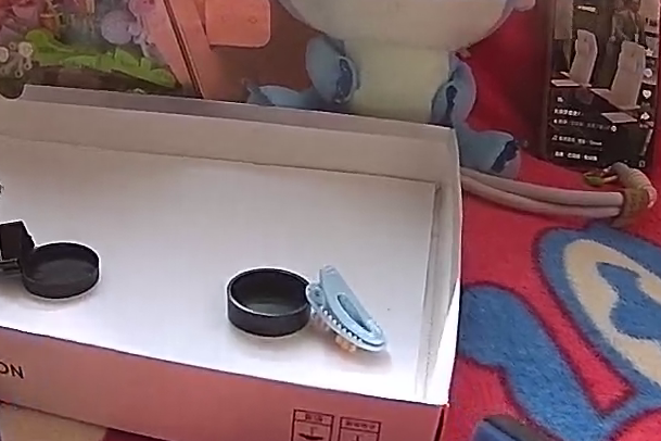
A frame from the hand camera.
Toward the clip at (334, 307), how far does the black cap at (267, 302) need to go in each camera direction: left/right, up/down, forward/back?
Right: 25mm; down: 1mm; back: 17mm.
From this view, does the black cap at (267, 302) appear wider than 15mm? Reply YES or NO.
YES.
